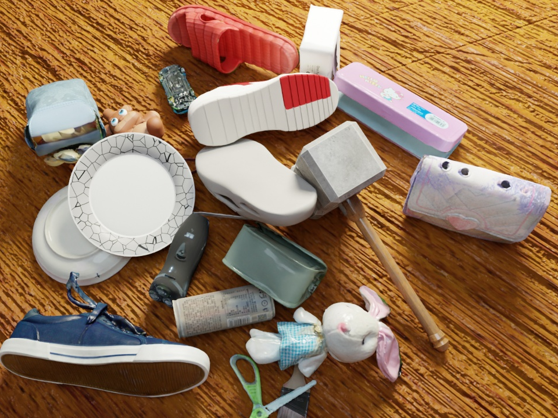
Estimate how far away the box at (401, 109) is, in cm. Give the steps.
Edges: (334, 75), (456, 146)
Physical size ≈ 22.1 cm
Size in the image = √((456 − 334)² + (146 − 75)²) = 141 px
Focal length ≈ 530 px
Depth = focal length × physical size / size in the image = 530 × 22.1 / 141 = 83.1 cm
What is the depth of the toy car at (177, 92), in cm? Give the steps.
Edges: (165, 67), (186, 113)
Physical size ≈ 8.7 cm
Size in the image = √((186 − 165)² + (113 − 67)²) = 51 px
Depth = focal length × physical size / size in the image = 530 × 8.7 / 51 = 90.4 cm
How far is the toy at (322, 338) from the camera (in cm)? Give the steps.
Edges: (246, 343), (399, 351)
Physical size ≈ 19.6 cm
Size in the image = √((399 − 246)² + (351 − 343)²) = 153 px
Depth = focal length × physical size / size in the image = 530 × 19.6 / 153 = 67.9 cm
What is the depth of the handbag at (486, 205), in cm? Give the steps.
Edges: (409, 182), (541, 219)
Physical size ≈ 18.4 cm
Size in the image = √((541 − 409)² + (219 − 182)²) = 137 px
Depth = focal length × physical size / size in the image = 530 × 18.4 / 137 = 71.2 cm
